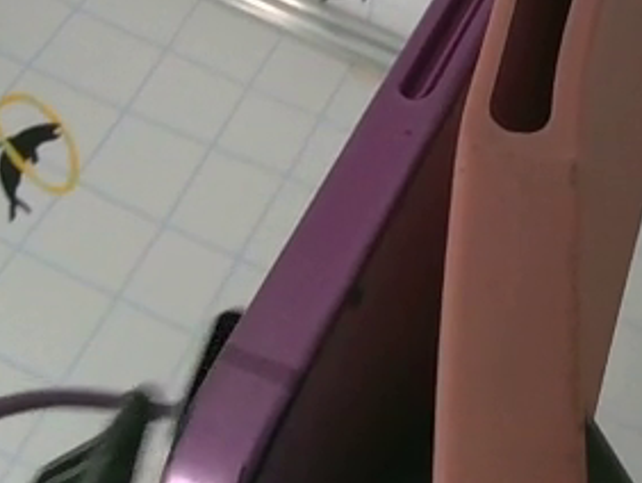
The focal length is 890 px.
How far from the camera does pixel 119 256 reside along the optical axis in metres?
0.842

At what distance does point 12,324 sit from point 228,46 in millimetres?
321

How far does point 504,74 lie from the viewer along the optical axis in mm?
80

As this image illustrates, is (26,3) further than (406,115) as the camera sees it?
Yes

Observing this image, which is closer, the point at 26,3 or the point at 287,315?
the point at 287,315

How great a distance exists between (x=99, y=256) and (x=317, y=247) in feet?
2.537

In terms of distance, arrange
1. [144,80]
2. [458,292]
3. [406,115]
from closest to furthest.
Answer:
[458,292] < [406,115] < [144,80]

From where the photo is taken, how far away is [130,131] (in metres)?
0.879

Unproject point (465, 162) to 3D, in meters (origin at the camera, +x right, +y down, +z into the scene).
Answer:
(0.012, -0.007, 0.075)

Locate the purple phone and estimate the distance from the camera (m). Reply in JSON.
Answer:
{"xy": [349, 263], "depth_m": 0.089}

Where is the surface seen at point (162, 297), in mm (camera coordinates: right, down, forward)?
(-134, 46, 830)

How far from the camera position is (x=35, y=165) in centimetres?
86.6

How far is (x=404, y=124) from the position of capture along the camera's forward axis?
0.308 ft

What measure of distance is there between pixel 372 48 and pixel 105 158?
27.1 cm

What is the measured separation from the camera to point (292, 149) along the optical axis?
0.878 meters

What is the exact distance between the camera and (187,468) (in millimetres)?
86

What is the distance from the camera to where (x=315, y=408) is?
0.290 feet
